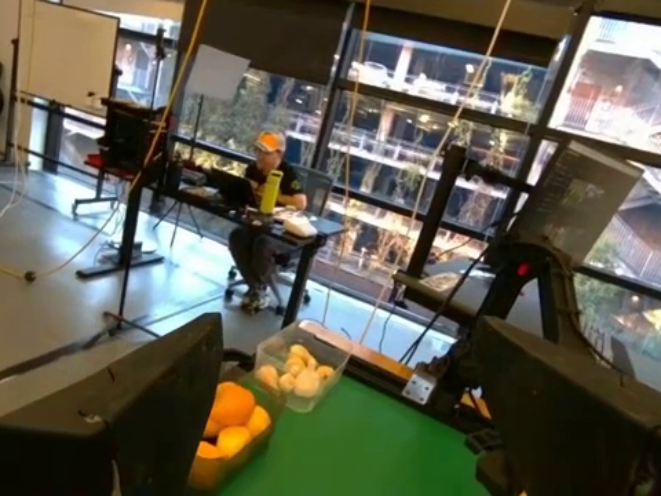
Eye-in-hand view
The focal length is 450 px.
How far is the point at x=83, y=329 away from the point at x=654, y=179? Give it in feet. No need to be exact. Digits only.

12

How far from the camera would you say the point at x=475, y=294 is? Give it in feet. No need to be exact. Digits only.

4

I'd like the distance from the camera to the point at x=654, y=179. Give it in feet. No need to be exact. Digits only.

10

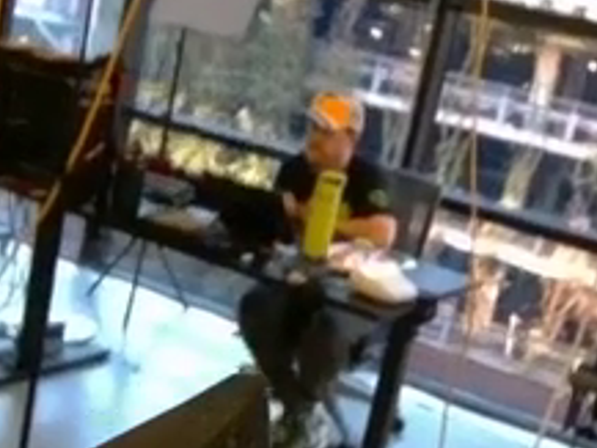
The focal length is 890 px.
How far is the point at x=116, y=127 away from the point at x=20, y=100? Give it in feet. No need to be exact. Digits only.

1

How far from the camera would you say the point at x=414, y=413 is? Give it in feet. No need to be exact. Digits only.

11

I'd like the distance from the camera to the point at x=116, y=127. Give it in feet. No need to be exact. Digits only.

9

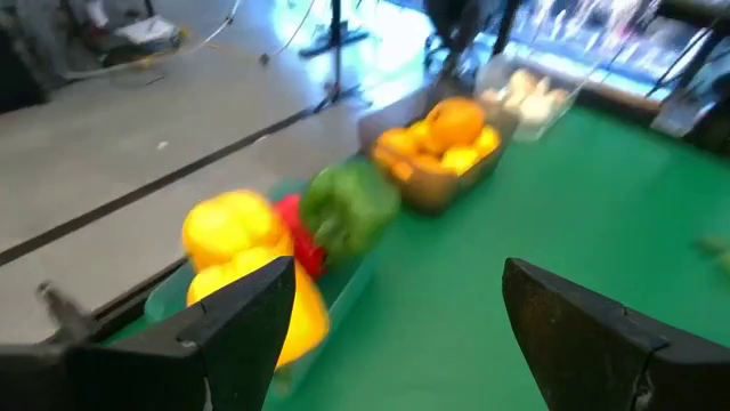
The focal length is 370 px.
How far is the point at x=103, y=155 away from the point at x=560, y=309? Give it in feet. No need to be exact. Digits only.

7

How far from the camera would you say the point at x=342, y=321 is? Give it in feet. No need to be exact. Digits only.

1

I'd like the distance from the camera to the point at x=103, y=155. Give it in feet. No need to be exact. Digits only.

6

